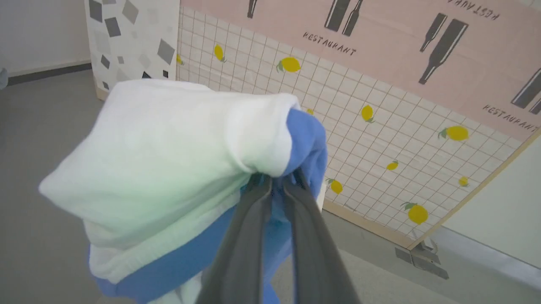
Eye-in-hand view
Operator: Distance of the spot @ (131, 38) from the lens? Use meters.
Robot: 0.910
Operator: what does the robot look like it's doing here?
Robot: It seems to be picking up or moving a piece of fabric.
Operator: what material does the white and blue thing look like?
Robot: It looks like soft fabric.
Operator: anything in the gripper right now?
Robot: Yes, it's holding a bunched-up white and blue cloth item.
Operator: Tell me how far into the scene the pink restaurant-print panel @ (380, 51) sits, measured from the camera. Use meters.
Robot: 0.628
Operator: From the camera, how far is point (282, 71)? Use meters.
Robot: 0.756
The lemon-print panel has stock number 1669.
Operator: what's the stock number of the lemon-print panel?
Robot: Its stock number is 1669.
